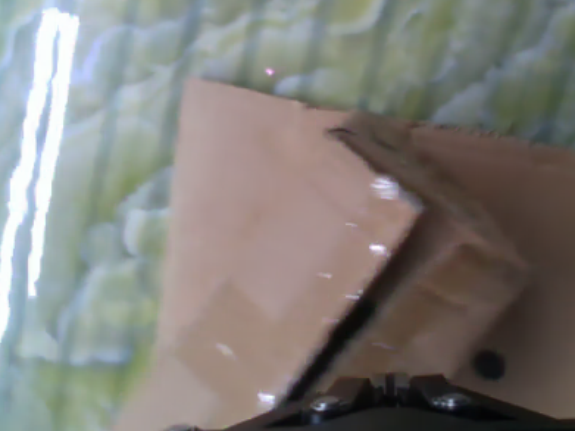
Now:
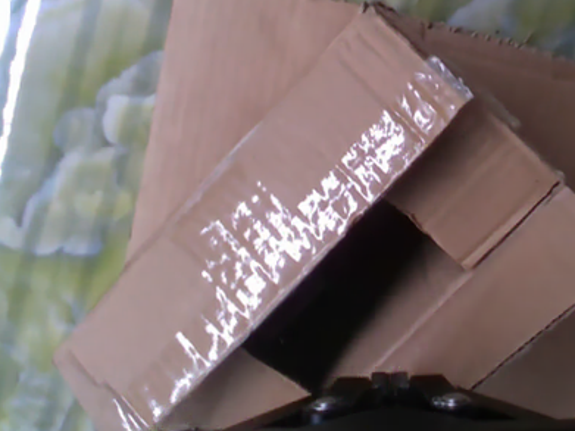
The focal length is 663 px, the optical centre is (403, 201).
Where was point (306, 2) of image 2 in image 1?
[299, 114]
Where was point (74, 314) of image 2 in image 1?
[109, 418]
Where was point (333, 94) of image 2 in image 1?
[314, 223]
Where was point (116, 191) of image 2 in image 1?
[140, 299]
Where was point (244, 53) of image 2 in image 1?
[247, 165]
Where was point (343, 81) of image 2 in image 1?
[322, 211]
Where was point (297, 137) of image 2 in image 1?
[285, 262]
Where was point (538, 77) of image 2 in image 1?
[521, 164]
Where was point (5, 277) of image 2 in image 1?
[41, 384]
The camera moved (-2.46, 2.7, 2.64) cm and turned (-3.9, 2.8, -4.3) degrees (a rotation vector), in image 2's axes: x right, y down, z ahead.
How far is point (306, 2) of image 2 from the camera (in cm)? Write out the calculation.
In image 1: (299, 114)
Lens distortion: small
Without the rotation = (299, 114) rotated by (3.9, -2.8, 4.3) degrees = (273, 58)
Parallax in y = 58 − 2 = 56 px
Pixels from centre = 58 − 201 = -143 px
Depth = (focal length × move down − pixels from centre × move ahead) / parallax = (663 × 2.7 − (-143) × 2.64) / 56 = (1790.1 − (-377.52)) / 56 = 2167.62 / 56 = 38.7 cm
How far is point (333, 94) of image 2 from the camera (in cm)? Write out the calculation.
In image 1: (314, 223)
Lens distortion: small
Without the rotation = (314, 223) rotated by (3.9, -2.8, 4.3) degrees = (281, 170)
Parallax in y = 170 − 94 = 76 px
Pixels from centre = 170 − 201 = -31 px
Depth = (focal length × move down − pixels from centre × move ahead) / parallax = (663 × 2.7 − (-31) × 2.64) / 76 = (1790.1 − (-81.84)) / 76 = 1871.94 / 76 = 24.6 cm
